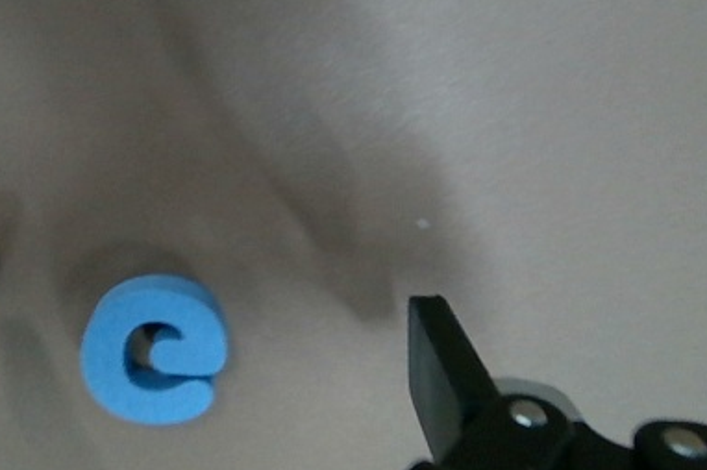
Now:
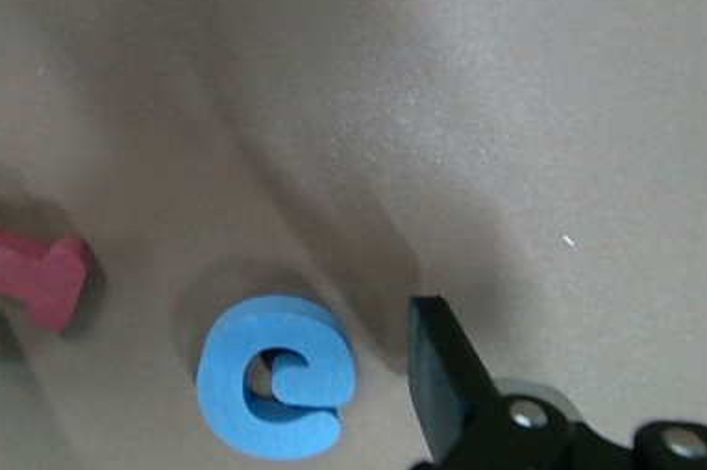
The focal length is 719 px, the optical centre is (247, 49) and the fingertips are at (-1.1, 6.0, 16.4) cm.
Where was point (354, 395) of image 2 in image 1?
[226, 364]
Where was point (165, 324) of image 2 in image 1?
[52, 300]
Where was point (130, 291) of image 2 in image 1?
[18, 270]
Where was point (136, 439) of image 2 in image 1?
[25, 407]
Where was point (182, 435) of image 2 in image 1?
[65, 403]
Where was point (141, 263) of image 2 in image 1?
[31, 244]
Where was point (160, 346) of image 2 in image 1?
[45, 321]
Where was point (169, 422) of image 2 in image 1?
[52, 391]
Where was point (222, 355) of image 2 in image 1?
[104, 329]
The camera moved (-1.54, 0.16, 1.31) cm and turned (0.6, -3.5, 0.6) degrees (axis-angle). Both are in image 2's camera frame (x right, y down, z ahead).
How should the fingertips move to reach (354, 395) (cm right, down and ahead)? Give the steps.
Match in image 1: (226, 364)
Lens distortion: small
Without the rotation = (226, 364) rotated by (-0.6, 3.5, -0.6) degrees = (273, 373)
Shift in x = 273 - 354 = -81 px
Pixels from centre = 273 - 247 = 26 px
Depth = (focal length * move right - pixels from centre * move ahead) / shift = (719 * (-1.54) - 26 * 1.31) / (-81) = (-1107.26 - 34.06) / (-81) = -1141.32 / (-81) = 14.1 cm
Right of the camera = (x - centre x) * depth / focal length = (354 - 247) * 14.1 / 719 = 2.1 cm
Down from the camera = (y - centre y) * depth / focal length = (395 - 49) * 14.1 / 719 = 6.8 cm
From the fingertips = (right, down, depth) - fingertips = (2.1, 6.8, 14.1) - (-1.1, 6.0, 16.4) = (3.2, 0.8, -2.3) cm
Would closing now pinch that exact spot? maybe
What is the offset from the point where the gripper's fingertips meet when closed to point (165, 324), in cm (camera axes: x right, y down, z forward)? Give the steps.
Match in image 1: (52, 300)
Lens distortion: small
Without the rotation = (52, 300) rotated by (-0.6, 3.5, -0.6) degrees = (100, 307)
Shift in x = 100 - 165 = -65 px
Pixels from centre = 100 - 247 = -147 px
Depth = (focal length * move right - pixels from centre * move ahead) / shift = (719 * (-1.54) - (-147) * 1.31) / (-65) = (-1107.26 - (-192.57)) / (-65) = -914.69 / (-65) = 14.1 cm
Right of the camera = (x - centre x) * depth / focal length = (165 - 247) * 14.1 / 719 = -1.6 cm
Down from the camera = (y - centre y) * depth / focal length = (324 - 49) * 14.1 / 719 = 5.4 cm
From the fingertips = (right, down, depth) - fingertips = (-1.6, 5.4, 14.1) - (-1.1, 6.0, 16.4) = (-0.5, -0.6, -2.3) cm
Would closing now pinch that exact spot? yes
